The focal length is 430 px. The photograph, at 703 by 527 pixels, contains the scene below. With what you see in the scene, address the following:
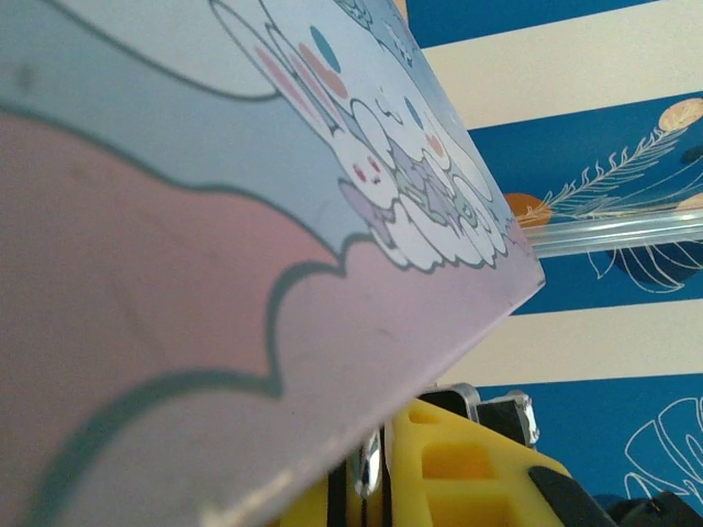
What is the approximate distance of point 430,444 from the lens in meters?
0.07

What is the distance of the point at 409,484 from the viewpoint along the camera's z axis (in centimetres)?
6.1

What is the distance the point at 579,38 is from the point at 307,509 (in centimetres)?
48.5

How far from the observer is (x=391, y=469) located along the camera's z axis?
6.6 centimetres

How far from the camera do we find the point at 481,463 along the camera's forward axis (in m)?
0.07

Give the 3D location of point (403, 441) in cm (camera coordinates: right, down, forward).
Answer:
(0.9, 3.0, 7.2)

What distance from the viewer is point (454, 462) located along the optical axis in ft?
0.24

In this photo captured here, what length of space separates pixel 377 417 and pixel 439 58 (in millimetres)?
433

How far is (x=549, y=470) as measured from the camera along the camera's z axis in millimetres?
63

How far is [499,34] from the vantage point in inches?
16.00

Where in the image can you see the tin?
(220, 220)

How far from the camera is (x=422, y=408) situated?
8.5 cm

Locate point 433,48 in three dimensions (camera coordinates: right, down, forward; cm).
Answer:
(7.9, -20.7, 41.5)
